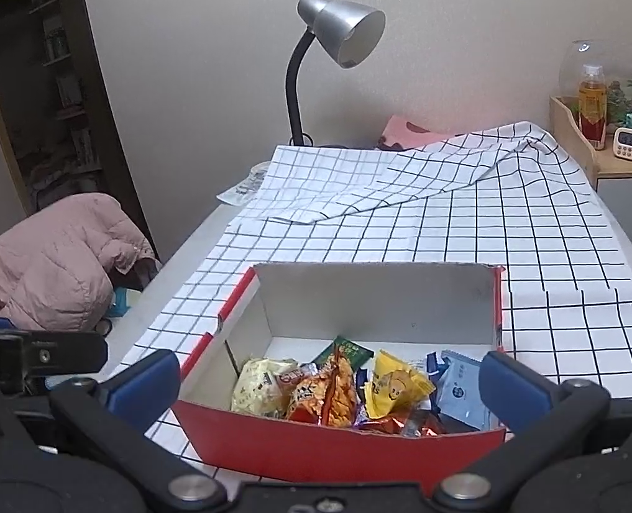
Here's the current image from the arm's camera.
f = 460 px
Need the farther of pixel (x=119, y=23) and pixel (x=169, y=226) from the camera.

pixel (x=169, y=226)

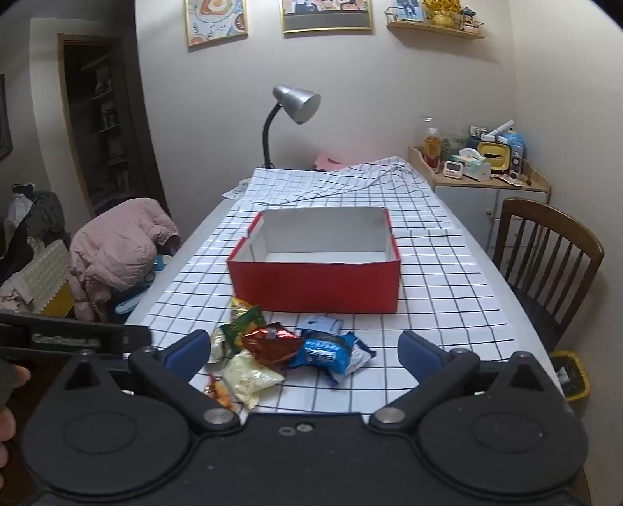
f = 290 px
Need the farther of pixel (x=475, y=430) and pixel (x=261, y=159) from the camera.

pixel (x=261, y=159)

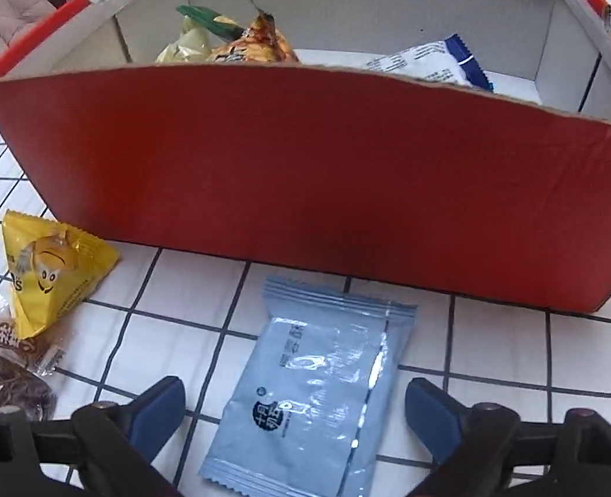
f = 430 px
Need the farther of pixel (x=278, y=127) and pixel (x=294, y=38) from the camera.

pixel (x=294, y=38)

